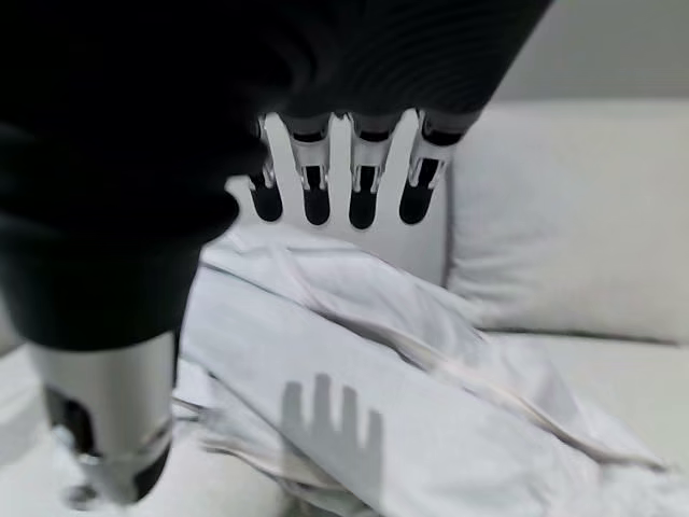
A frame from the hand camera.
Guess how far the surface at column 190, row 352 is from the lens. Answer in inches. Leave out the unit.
13.1

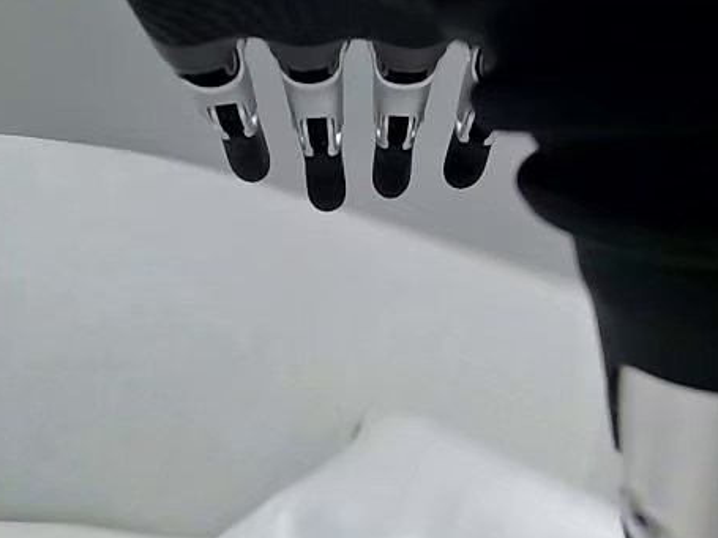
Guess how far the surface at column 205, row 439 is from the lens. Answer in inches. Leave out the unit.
14.6

